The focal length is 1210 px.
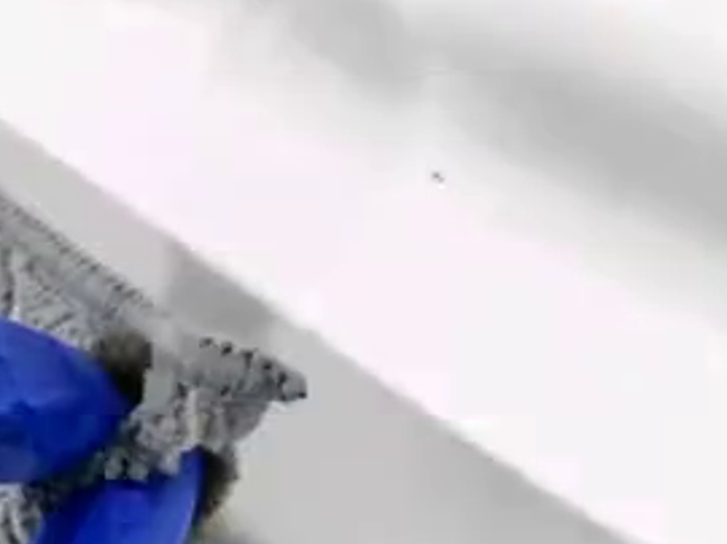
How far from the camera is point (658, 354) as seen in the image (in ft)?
0.561

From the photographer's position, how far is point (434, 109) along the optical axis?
7.61 inches

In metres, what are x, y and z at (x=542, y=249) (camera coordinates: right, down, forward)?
(0.026, -0.003, 0.181)

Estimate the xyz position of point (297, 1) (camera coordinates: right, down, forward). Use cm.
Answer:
(-1.1, -4.6, 20.9)

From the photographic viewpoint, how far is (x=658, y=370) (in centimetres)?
17.1

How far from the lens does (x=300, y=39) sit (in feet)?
0.682

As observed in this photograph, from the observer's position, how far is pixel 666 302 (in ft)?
0.562

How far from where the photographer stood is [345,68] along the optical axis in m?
0.202

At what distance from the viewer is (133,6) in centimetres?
22.8

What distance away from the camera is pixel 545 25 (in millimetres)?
185

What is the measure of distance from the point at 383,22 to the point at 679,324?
0.069 m

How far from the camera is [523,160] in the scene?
18.5cm

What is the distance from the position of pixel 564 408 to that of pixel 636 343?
0.014 metres

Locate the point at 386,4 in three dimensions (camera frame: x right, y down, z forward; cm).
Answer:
(0.4, -4.3, 20.0)
